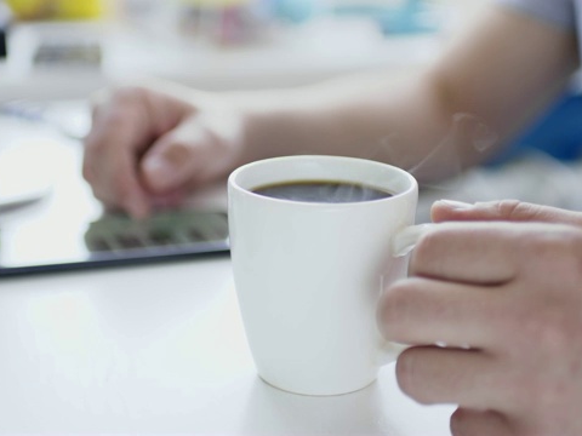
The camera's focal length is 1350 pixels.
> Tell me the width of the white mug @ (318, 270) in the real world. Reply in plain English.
7.4 cm
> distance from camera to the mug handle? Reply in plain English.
That's 58.1 cm.
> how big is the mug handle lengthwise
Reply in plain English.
I'd guess 6.0 cm.
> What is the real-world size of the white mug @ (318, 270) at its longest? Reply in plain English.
About 10.4 cm.
